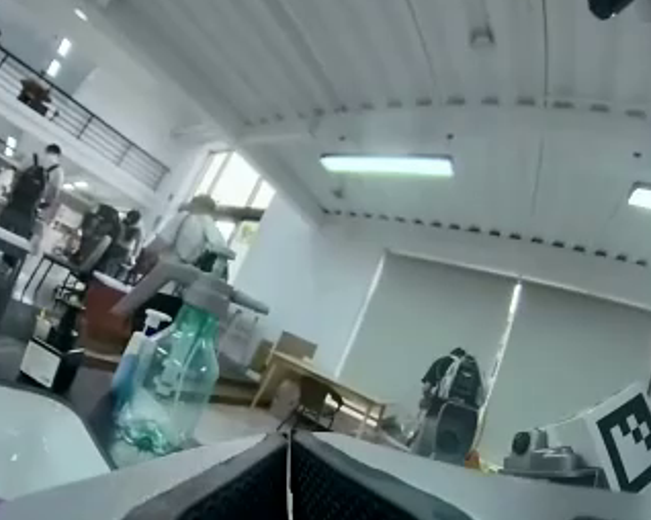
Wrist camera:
<question>Camera-to-spray bottle at (164, 383) range? Measure in m.</question>
<answer>0.36</answer>
<question>Out of the point at (521, 125) and the point at (324, 252), which one is the farther away?</question>
<answer>point at (324, 252)</answer>
<question>Camera distance of the point at (426, 44)? Measure in m.</question>
<answer>1.75</answer>
<question>Which object lies further away from the lens, the point at (414, 269) or the point at (381, 50)?</question>
<answer>point at (414, 269)</answer>
<question>how far away is the point at (412, 324) from the camera in this shot
Measure in m.</question>
<answer>3.82</answer>
